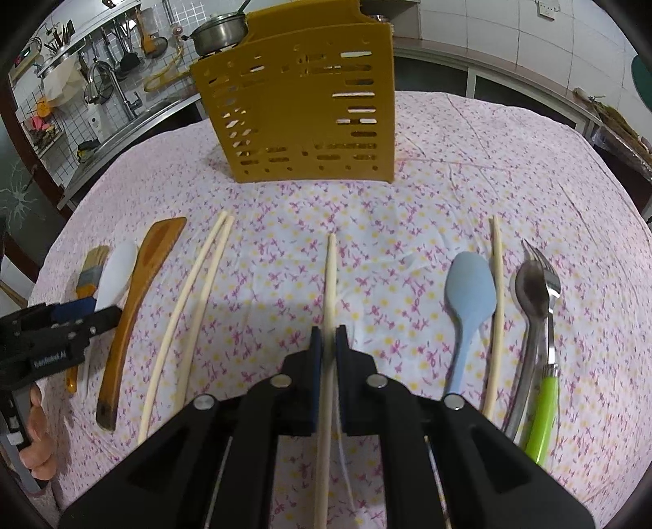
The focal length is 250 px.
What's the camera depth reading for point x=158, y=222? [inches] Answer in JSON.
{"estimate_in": 8.4}
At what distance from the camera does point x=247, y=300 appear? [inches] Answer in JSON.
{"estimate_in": 6.0}
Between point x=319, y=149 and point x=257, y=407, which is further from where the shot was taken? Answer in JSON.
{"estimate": "point x=319, y=149"}
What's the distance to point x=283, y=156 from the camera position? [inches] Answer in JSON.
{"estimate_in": 7.8}
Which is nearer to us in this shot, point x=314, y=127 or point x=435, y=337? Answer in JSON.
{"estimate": "point x=435, y=337"}
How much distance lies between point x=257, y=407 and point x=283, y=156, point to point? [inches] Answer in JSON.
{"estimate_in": 7.5}
